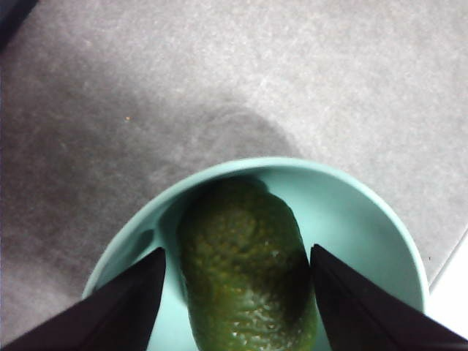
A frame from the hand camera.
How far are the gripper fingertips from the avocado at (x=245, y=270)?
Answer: About 0.021 meters.
